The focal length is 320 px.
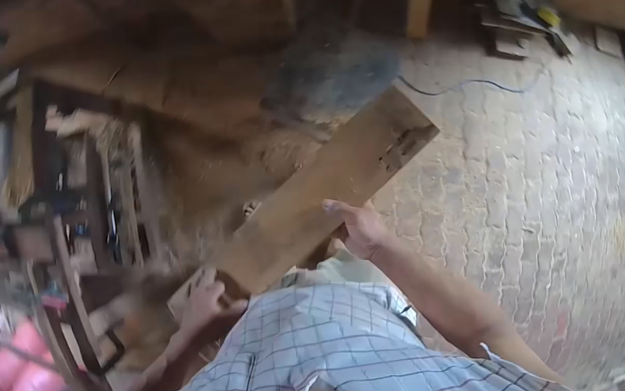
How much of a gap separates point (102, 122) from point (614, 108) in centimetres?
277.1

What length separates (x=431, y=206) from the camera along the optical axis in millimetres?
1364

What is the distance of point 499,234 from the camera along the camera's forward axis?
4.511 ft

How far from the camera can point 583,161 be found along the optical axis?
1.299m

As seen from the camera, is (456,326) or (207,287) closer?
(456,326)

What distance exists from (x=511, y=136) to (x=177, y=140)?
1579 mm

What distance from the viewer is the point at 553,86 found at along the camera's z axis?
1.261 m

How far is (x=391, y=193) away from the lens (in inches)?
53.70

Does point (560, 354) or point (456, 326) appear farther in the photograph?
point (560, 354)

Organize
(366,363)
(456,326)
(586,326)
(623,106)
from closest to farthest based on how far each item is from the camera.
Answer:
1. (366,363)
2. (456,326)
3. (623,106)
4. (586,326)

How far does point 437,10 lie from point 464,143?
619mm

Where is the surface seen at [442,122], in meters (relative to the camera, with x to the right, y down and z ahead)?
(0.581, -0.323, 1.326)

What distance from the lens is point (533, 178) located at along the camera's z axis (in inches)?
52.03

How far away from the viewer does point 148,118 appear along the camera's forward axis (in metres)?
1.383

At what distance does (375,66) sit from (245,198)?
0.800 metres

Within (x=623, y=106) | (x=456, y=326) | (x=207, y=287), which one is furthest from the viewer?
(x=623, y=106)

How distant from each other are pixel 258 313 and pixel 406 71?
1.251m

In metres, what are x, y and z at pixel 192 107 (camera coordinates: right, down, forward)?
(-0.543, -0.377, 1.322)

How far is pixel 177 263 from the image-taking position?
4.668 ft

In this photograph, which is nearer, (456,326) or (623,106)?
(456,326)

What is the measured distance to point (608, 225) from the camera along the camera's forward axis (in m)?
1.329

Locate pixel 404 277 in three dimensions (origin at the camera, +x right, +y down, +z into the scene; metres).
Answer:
(0.141, 0.131, 0.475)

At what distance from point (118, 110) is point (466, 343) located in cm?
141.1
